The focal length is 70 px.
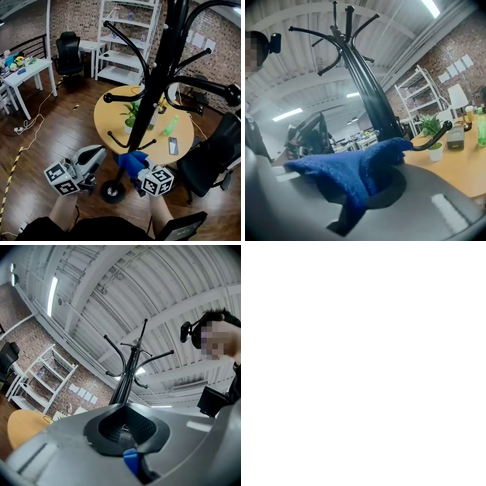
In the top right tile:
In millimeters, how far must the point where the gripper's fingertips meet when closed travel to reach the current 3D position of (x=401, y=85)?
2527

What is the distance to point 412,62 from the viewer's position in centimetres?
177.4

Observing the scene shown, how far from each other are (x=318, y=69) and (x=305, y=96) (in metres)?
1.38

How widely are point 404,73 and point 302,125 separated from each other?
10.738 ft

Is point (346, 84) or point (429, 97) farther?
point (346, 84)

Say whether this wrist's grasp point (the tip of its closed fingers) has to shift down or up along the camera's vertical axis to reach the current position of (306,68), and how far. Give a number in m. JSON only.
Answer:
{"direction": "up", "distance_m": 1.390}

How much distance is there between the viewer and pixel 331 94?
2.99m

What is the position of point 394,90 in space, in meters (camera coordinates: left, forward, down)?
(-1.342, 3.001, -1.398)

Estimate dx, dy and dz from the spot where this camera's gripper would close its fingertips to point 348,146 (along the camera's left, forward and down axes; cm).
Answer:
(59.1, 227.2, 85.4)

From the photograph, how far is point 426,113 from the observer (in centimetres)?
208.9

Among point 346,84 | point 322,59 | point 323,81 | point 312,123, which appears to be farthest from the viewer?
point 346,84

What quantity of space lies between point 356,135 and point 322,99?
92.18 inches

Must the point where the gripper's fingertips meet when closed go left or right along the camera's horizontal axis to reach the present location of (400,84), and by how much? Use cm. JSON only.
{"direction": "right", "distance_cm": 148.2}

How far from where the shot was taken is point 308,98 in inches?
93.54

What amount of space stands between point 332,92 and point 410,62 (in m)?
3.32

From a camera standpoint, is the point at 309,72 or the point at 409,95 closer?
the point at 309,72

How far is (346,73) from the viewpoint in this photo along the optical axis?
5.875 ft

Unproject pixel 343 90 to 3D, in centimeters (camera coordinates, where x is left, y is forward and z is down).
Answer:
(103.9, 306.4, -139.1)

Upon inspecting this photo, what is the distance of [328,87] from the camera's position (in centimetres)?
242.5

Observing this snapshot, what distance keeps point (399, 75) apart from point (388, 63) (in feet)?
2.18

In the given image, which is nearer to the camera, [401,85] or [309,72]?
[309,72]

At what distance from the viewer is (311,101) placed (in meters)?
2.71

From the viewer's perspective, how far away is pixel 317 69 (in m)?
1.47

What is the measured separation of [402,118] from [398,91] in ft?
4.77

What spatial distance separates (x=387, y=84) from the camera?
3197mm

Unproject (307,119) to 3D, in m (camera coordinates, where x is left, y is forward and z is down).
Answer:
(0.168, 0.173, -0.003)

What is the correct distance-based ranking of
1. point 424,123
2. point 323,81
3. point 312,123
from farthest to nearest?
point 323,81 > point 424,123 > point 312,123
